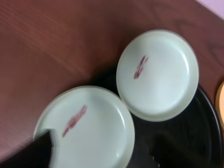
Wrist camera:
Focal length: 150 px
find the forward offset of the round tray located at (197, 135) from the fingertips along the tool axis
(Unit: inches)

Counting only the direction the gripper points, the round tray located at (197, 135) is ahead of the jaw tips by 8 in.

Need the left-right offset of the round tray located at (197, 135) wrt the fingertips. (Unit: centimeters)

For the fingers to line up with the round tray located at (197, 135), the hand should shift 21 cm right.

